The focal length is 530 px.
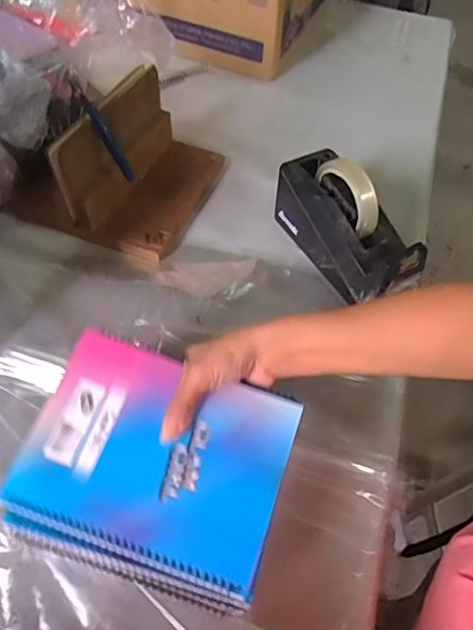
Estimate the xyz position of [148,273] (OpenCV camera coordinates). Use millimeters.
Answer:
(-104, -49, 629)

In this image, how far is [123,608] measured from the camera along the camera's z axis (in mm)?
434

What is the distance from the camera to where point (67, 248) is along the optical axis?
2.103 ft

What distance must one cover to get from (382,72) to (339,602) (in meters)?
0.854

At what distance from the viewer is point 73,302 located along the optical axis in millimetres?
600

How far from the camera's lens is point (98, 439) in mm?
431

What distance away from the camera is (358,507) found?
47.1cm

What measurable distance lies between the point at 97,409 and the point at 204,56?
672 mm

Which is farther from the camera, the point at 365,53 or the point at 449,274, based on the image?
the point at 449,274

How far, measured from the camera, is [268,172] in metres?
0.744

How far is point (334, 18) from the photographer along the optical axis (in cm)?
100.1

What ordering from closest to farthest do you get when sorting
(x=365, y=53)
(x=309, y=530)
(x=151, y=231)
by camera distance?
(x=309, y=530), (x=151, y=231), (x=365, y=53)

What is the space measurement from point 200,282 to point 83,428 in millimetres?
235

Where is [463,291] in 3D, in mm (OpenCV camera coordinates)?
(167, -17, 383)

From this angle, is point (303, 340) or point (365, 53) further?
point (365, 53)

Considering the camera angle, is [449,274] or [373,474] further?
[449,274]

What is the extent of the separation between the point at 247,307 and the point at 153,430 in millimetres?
202

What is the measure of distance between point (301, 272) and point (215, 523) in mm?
327

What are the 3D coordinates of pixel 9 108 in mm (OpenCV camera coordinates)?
(-265, -242, 621)

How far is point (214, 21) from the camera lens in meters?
0.841

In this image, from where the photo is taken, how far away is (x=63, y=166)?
0.578 meters

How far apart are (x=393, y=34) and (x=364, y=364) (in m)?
0.805

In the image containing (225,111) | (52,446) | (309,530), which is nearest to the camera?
(52,446)
